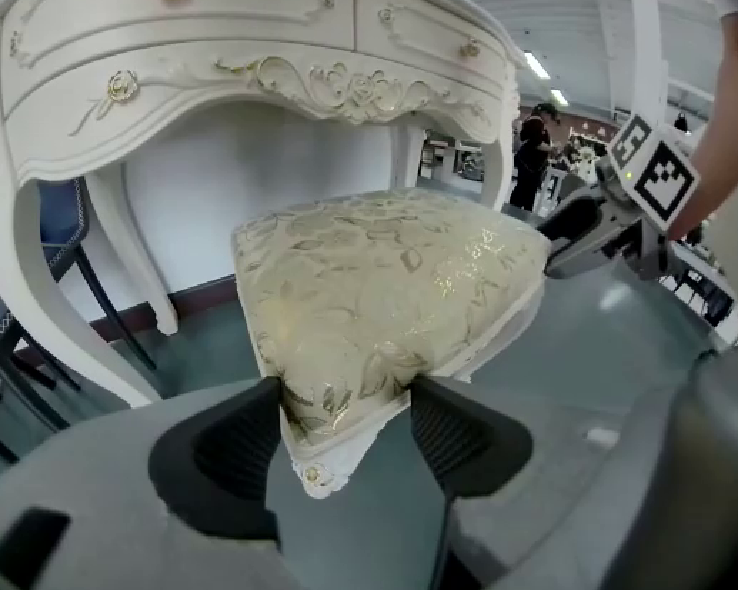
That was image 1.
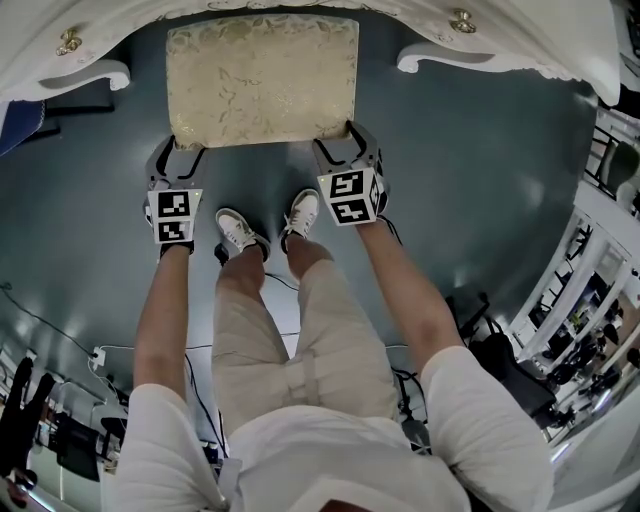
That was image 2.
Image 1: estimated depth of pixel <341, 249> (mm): 124
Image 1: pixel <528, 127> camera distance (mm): 1787
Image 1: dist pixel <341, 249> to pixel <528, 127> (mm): 3159
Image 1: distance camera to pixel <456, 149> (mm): 3403
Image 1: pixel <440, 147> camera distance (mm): 3378
